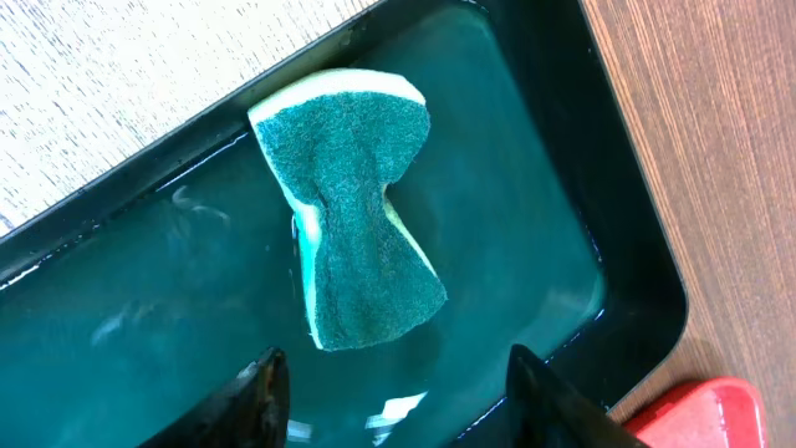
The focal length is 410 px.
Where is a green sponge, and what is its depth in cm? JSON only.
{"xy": [341, 125], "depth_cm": 11.7}
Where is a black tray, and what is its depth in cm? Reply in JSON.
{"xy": [617, 342], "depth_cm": 19.6}
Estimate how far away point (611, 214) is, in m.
0.18
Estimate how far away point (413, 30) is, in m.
0.16
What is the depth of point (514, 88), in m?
0.17
